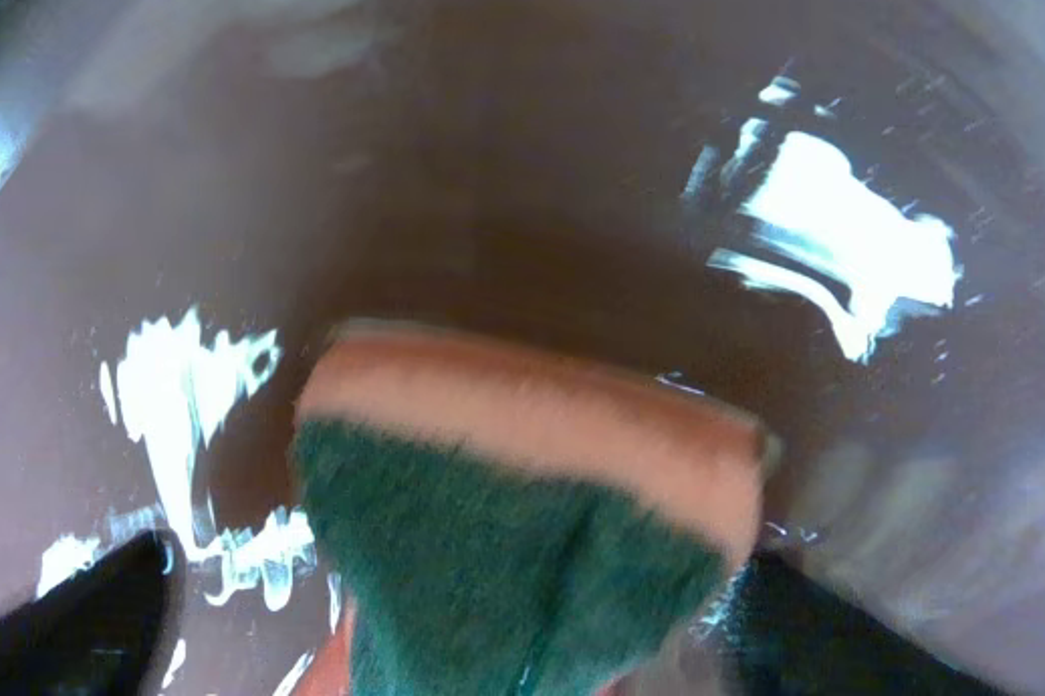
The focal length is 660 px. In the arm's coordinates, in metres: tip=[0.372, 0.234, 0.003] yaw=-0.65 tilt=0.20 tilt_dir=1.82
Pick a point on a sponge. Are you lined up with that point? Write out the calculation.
Sponge: pixel (533, 485)
Going straight down, the gripper lands at: (442, 567)
Gap right in the image ≈ 0.012 m
Gap up in the image ≈ 0.023 m
Image right, in the arm's axes = (cos(yaw), sin(yaw)) = (cos(-0.65), sin(-0.65)) = (0.796, -0.605)
Image up, in the arm's axes = (-sin(yaw), cos(yaw)) = (0.605, 0.796)
Move = gap right × image right + gap up × image up = 0.012 × (0.796, -0.605) + 0.023 × (0.605, 0.796) = (0.023, 0.011) m
Target = tip + move = (0.372, 0.234) + (0.023, 0.011) = (0.395, 0.245) m
Distance to move = √(0.023² + 0.011²) = 0.025 m
Lined up (within 0.02 m)? 0.025 ≥ 0.02, so no
